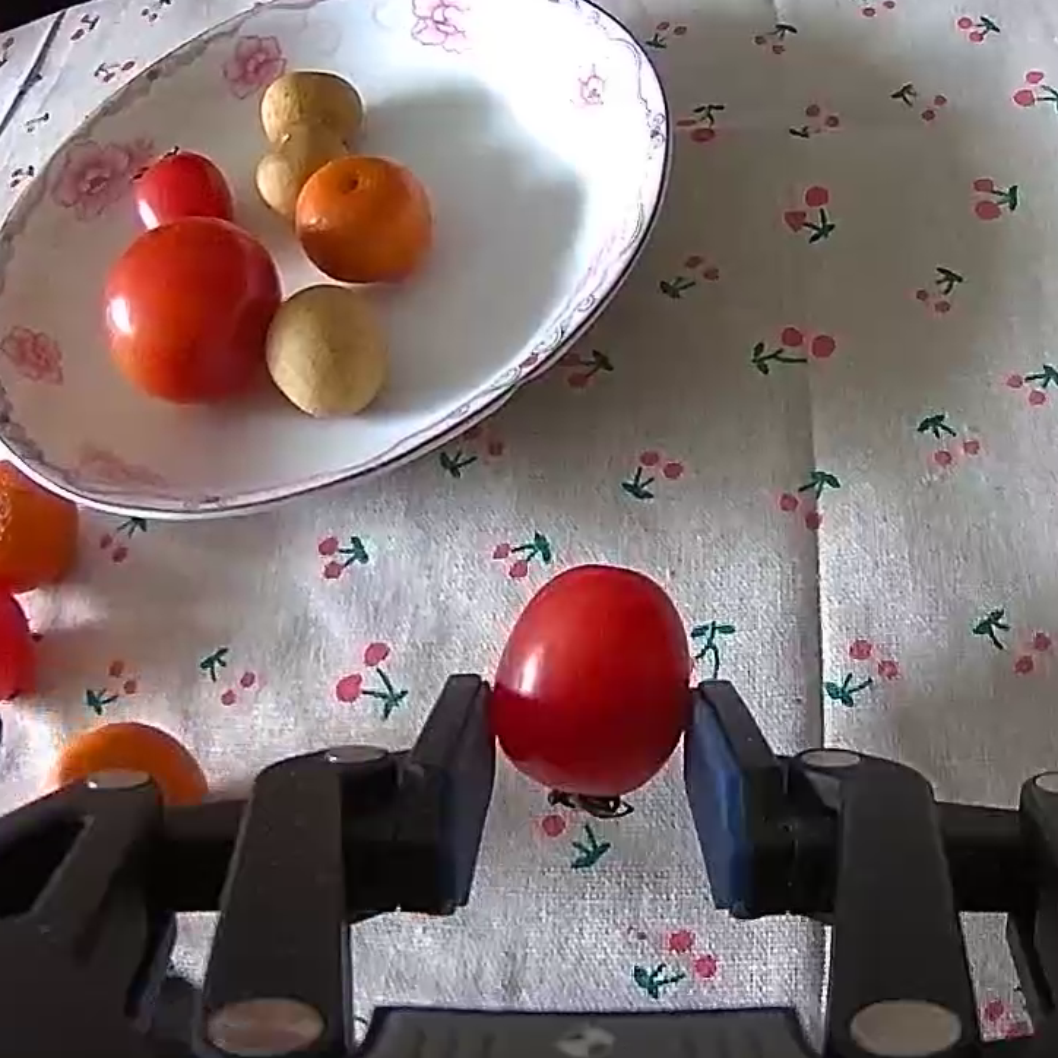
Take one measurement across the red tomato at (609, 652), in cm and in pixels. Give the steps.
True span ≈ 3.2 cm
Edges: (554, 790), (641, 573)
Span in the image = √((641 − 554)² + (790 − 573)²) = 234 px
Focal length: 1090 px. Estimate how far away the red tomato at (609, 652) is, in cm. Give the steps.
Depth = focal length × true span ÷ span in the image = 1090 × 3.2 ÷ 234 = 14.9 cm
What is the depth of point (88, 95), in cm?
36.2
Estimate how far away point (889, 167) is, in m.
0.262
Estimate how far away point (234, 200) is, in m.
0.291
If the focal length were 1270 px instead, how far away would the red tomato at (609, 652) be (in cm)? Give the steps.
Depth = focal length × true span ÷ span in the image = 1270 × 3.2 ÷ 234 = 17.4 cm
